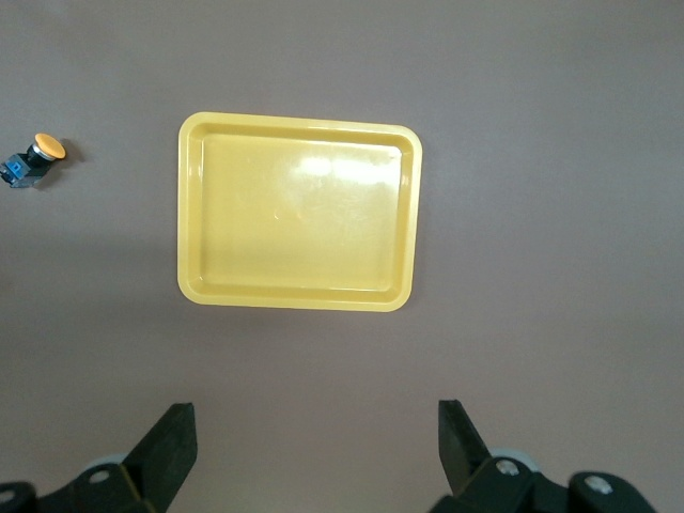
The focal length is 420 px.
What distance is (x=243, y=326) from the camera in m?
0.62

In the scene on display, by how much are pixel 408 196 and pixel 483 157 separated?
127 mm

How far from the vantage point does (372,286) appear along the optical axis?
0.62m

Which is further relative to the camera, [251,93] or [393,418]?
[393,418]

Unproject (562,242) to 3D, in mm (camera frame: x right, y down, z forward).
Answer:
(333, -25, 628)

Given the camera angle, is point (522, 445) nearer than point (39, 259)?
No

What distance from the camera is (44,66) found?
558 mm

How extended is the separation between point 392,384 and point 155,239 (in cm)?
41.7

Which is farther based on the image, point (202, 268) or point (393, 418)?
point (393, 418)

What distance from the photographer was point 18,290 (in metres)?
0.60

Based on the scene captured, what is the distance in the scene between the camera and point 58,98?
1.853 feet

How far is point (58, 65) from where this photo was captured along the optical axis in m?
0.56

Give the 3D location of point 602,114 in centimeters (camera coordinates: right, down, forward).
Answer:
(38.0, -21.2, 60.4)

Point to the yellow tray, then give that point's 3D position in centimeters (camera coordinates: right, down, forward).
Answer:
(294, 301), at (-7.2, 6.3, 59.3)

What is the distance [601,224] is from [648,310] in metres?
0.16

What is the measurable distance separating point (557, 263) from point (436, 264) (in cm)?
18.9

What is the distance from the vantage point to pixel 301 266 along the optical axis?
24.17 inches

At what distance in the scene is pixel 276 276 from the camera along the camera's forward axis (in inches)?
24.17
